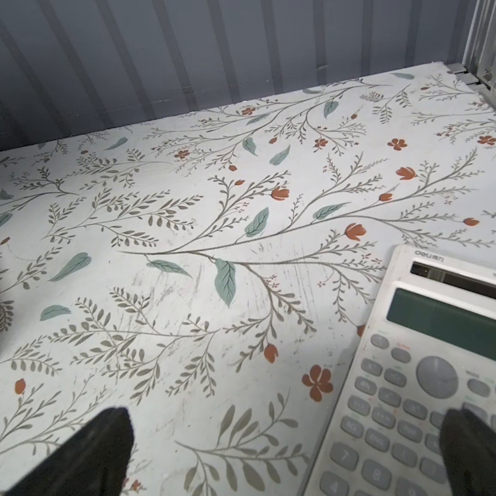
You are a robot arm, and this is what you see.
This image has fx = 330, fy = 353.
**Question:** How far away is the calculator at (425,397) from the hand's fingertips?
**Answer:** Roughly 0.093 meters.

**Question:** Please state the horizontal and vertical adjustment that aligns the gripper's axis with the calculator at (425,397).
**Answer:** 0.064 meters right and 0.047 meters down.

